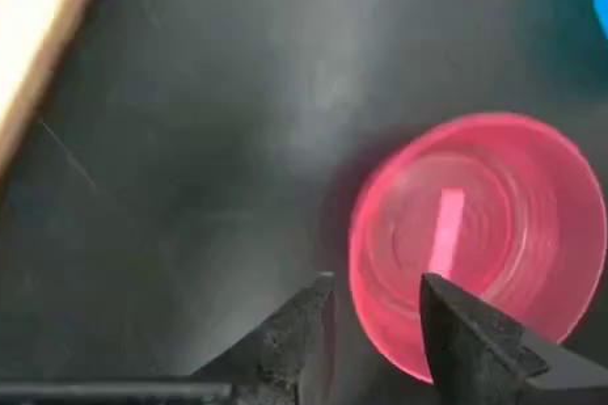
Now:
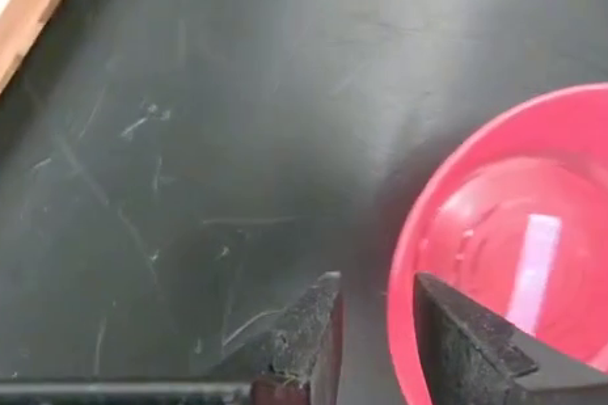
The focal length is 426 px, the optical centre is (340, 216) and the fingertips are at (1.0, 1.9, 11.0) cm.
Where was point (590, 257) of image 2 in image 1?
[485, 220]
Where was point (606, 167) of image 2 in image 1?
[497, 161]
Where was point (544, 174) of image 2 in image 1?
[452, 162]
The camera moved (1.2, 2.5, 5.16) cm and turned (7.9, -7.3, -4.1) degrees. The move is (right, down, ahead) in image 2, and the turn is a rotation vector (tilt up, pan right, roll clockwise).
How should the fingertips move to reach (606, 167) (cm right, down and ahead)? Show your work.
Match in image 1: (497, 161)
Lens distortion: small
Without the rotation = (497, 161) rotated by (-7.9, 7.3, 4.1) degrees = (562, 233)
Shift in y = 233 - 167 = 66 px
Pixels from centre = 233 - 216 = 17 px
Depth = (focal length * move down - pixels from centre * move ahead) / shift = (426 * 2.5 - 17 * 5.16) / 66 = (1065 - 87.72) / 66 = 977.28 / 66 = 14.8 cm
Right of the camera = (x - centre x) * depth / focal length = (606 - 340) * 14.8 / 426 = 9.2 cm
Down from the camera = (y - centre y) * depth / focal length = (167 - 216) * 14.8 / 426 = -1.7 cm
Offset = (right, down, depth) - fingertips = (9.2, -1.7, 14.8) - (1.0, 1.9, 11.0) = (8.2, -3.6, 3.8) cm
Is that point where the fingertips would close? no
